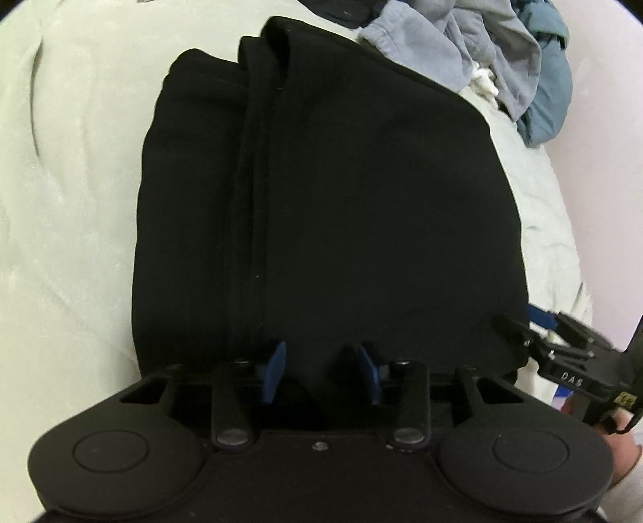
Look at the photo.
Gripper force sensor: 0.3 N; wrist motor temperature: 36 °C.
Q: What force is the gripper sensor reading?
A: 0.3 N
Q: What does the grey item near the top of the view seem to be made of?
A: It seems to be made of soft fabric.
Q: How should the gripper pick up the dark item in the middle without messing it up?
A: Grip all the layers together and lift slowly.
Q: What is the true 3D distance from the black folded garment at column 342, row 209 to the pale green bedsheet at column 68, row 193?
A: 16.5 centimetres
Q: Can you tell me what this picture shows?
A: A black gripper is in front of a folded black cloth item on a pale bed-like surface, with more fabric piled behind it and another gripper partly in view at the right.
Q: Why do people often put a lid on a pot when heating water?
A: A lid traps heat, so the water boils sooner.
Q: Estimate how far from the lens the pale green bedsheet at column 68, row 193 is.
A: 12.6 centimetres
